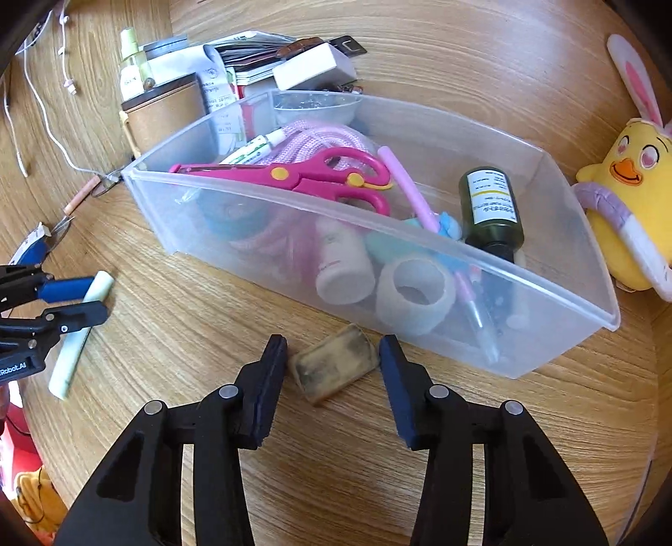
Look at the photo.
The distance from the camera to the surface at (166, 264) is seventeen centimetres.
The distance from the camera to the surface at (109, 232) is twenty centimetres.
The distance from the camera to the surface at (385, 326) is thirteen centimetres.
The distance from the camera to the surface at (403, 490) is eight centimetres.
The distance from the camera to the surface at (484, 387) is eleven centimetres.
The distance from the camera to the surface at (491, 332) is nine centimetres.
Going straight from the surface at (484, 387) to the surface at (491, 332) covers four centimetres.
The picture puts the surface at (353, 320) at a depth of thirteen centimetres.
